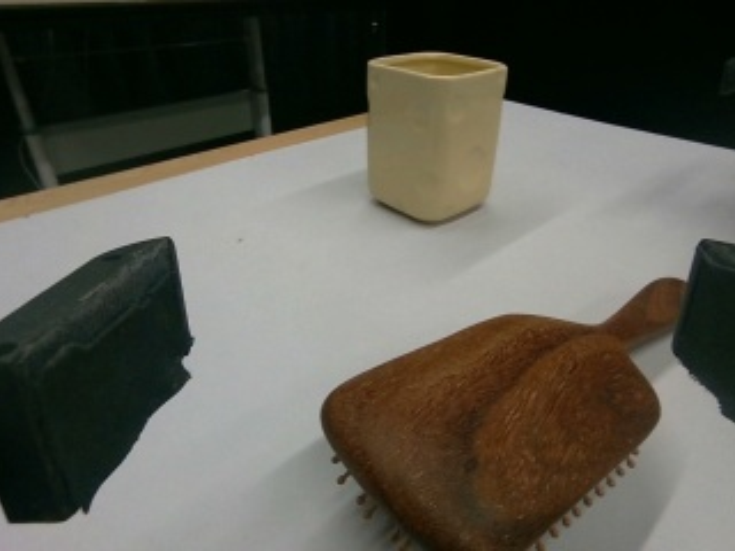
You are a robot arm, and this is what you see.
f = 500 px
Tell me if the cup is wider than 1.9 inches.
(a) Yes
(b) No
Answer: a
